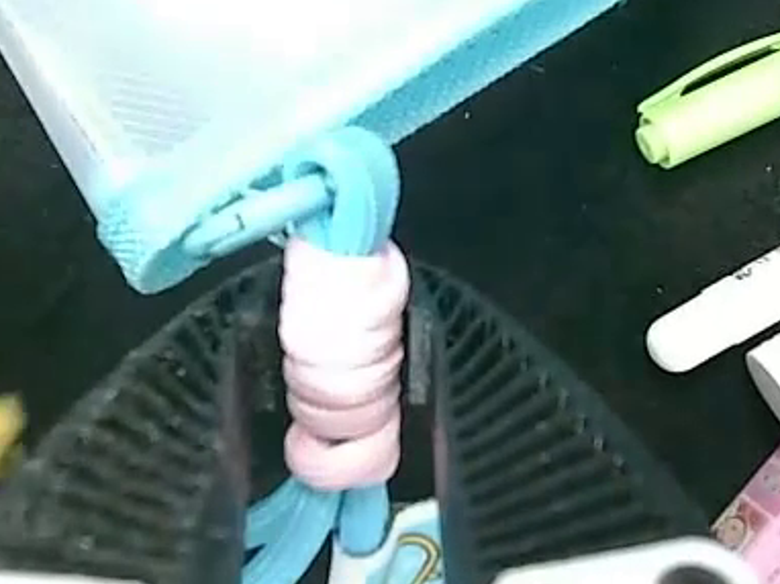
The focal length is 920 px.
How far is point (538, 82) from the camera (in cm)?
18.7
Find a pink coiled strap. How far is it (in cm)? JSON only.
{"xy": [344, 301], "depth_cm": 11.4}
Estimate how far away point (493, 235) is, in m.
0.185
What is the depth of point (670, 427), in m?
0.186
